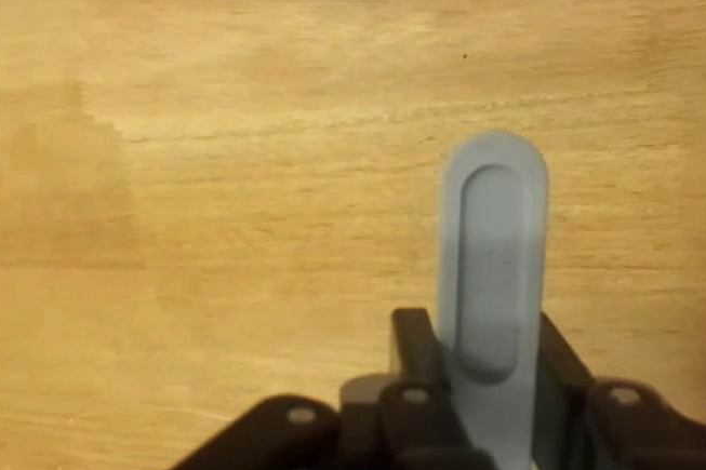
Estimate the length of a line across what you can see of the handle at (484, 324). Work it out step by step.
Physical size ~ 1.9 cm
Edges: (436, 323), (540, 327)
Size in pixels = sqrt((540 - 436)**2 + (327 - 323)**2) = 104 px
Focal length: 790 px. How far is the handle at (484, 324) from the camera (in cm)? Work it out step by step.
Distance from the camera = focal length * physical size / size in pixels = 790 * 1.9 / 104 = 14.4 cm
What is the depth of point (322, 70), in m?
0.349
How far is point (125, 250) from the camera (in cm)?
41.3
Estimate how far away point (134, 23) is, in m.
0.373
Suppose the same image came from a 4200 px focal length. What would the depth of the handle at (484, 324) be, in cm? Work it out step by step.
Distance from the camera = focal length * physical size / size in pixels = 4200 * 1.9 / 104 = 76.7 cm
